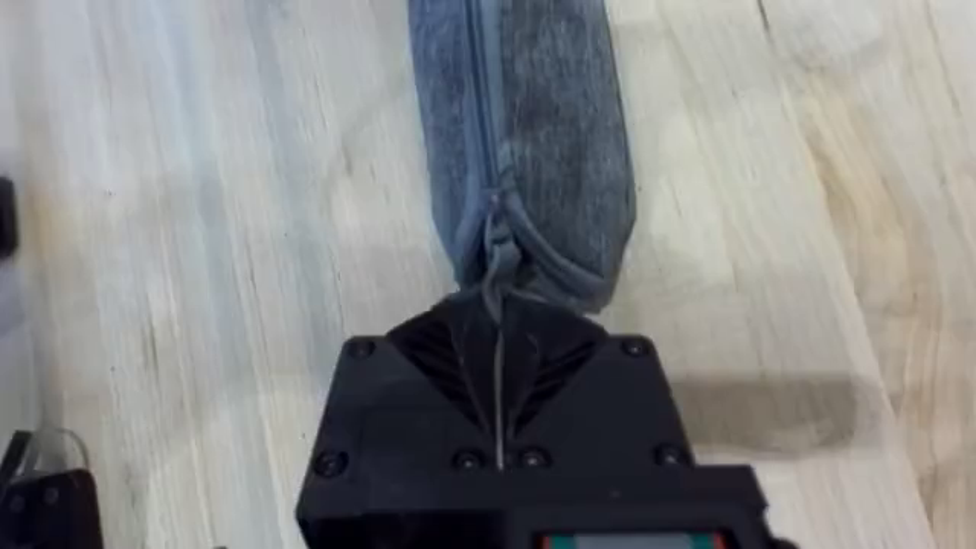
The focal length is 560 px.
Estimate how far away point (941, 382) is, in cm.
23.0
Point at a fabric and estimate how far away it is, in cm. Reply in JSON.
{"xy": [529, 170], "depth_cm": 19.3}
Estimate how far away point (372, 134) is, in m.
0.283
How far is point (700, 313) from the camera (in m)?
0.248
